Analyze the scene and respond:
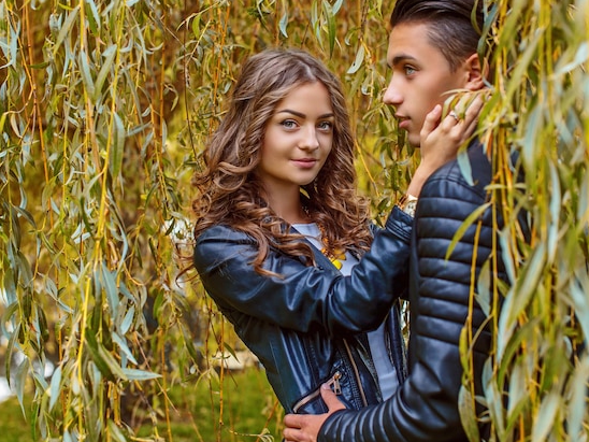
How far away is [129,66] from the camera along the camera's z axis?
139 centimetres

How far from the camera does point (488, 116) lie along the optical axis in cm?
98

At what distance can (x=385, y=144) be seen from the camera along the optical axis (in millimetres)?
2086

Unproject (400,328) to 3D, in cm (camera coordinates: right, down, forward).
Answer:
(19, 19, 153)

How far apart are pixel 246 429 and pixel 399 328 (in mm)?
2725

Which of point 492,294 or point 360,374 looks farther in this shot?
point 360,374

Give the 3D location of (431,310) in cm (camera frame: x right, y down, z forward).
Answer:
(17, 11, 108)

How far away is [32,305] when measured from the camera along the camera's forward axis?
1.57m

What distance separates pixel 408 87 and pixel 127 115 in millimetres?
616

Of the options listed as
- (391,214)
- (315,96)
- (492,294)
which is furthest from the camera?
(315,96)

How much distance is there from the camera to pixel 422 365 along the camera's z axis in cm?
109

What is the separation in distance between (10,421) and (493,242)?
438cm

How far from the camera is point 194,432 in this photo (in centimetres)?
430

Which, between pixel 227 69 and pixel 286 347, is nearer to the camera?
pixel 286 347

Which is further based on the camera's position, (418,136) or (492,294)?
(418,136)

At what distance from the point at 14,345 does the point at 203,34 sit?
0.85 metres

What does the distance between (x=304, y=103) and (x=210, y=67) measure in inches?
24.4

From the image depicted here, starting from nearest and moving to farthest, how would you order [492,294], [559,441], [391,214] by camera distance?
[559,441]
[492,294]
[391,214]

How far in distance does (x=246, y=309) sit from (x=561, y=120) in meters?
0.66

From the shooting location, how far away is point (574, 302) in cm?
88

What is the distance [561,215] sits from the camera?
38.0 inches

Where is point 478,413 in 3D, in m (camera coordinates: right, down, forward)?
(0.24, 0.25, 1.10)

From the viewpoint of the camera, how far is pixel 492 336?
1021 millimetres
